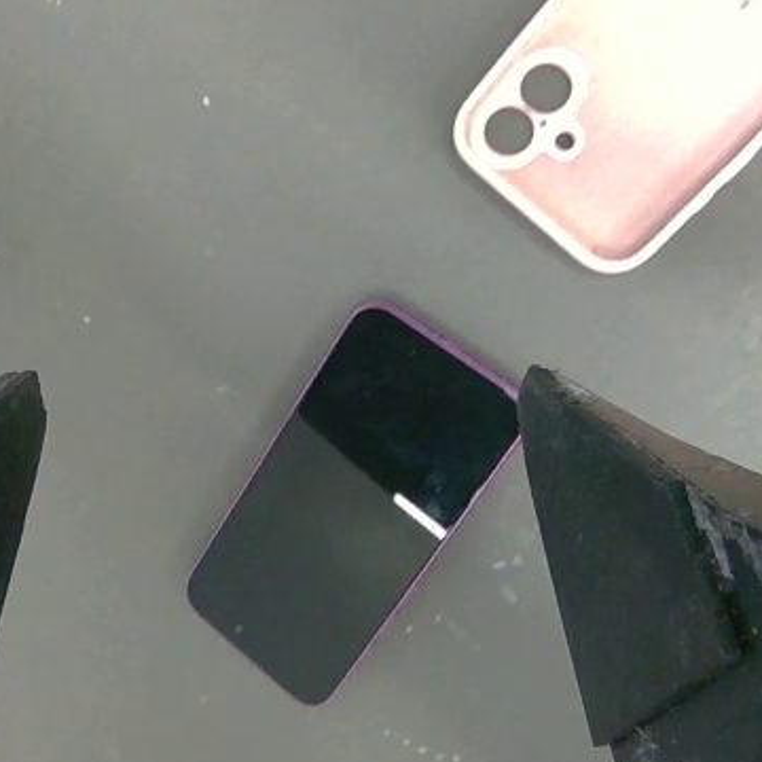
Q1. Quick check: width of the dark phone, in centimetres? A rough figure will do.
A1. 7 cm

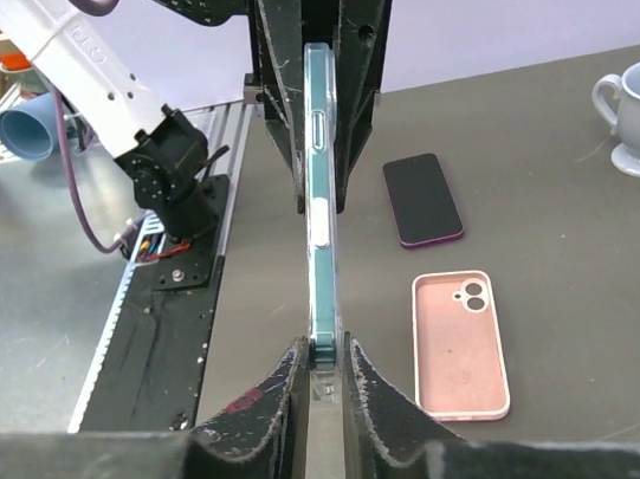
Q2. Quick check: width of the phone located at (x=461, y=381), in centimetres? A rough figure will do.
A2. 8 cm

